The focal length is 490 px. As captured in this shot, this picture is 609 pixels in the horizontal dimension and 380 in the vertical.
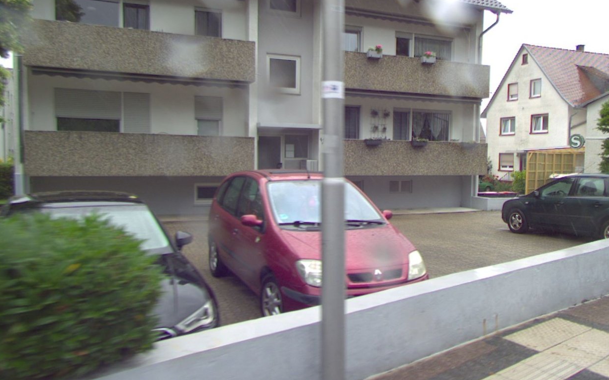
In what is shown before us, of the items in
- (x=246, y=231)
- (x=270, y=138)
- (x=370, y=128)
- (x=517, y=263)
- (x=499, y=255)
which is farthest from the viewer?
(x=370, y=128)

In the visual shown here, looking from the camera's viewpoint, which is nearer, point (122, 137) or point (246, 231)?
point (246, 231)

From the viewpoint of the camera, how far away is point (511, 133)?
1531 inches

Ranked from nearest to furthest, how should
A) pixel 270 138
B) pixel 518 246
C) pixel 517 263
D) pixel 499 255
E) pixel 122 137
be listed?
pixel 517 263 < pixel 499 255 < pixel 518 246 < pixel 122 137 < pixel 270 138

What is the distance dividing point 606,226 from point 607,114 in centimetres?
327

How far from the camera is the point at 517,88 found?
37726 mm

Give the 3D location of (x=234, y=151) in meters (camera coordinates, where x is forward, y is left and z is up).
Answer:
(14.69, 2.08, 1.10)

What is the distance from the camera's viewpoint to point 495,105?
39716mm

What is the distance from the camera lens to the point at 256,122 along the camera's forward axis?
15861 mm

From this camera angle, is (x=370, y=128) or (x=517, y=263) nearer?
(x=517, y=263)

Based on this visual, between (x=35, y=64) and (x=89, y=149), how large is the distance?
247 centimetres

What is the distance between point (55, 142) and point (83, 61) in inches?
86.5

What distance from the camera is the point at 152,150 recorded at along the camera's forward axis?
45.6 ft

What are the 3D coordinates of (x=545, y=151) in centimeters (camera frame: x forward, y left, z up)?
(3061, -1539, 236)

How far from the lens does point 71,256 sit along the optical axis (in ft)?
19.1

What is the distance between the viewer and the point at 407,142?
54.6 ft

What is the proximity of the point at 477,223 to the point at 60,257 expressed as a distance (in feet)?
36.3

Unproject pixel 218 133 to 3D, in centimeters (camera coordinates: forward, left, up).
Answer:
(1622, 280, 179)

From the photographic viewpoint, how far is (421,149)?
16842mm

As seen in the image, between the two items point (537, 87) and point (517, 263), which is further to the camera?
point (537, 87)

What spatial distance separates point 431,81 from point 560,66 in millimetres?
23706

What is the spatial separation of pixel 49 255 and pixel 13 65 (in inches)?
420

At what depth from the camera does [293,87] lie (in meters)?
16.9
